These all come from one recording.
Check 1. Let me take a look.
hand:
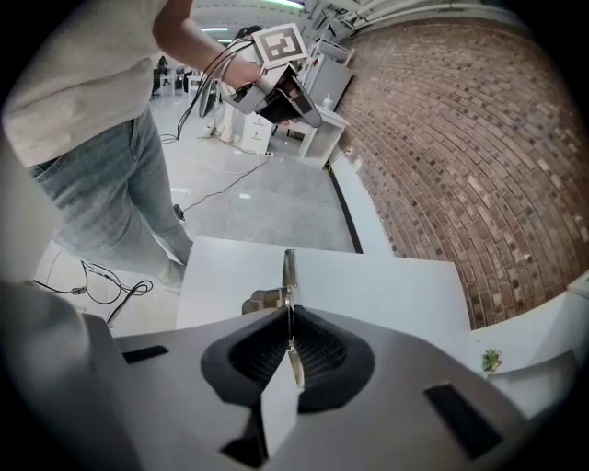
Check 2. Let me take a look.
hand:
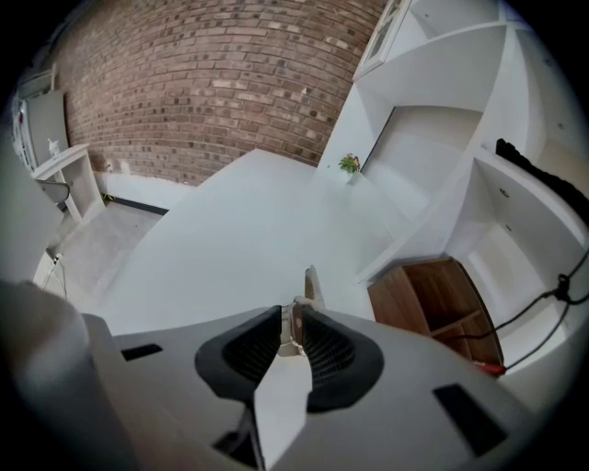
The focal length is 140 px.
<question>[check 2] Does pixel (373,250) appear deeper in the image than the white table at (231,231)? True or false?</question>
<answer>true</answer>
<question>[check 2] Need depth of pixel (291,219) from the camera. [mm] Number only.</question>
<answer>289</answer>
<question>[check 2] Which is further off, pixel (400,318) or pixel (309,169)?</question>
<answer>pixel (309,169)</answer>
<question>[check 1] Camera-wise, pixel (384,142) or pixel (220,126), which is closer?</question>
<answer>pixel (384,142)</answer>
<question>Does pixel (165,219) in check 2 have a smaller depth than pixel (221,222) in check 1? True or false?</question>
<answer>true</answer>
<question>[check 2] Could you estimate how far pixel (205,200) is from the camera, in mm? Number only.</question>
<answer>250</answer>
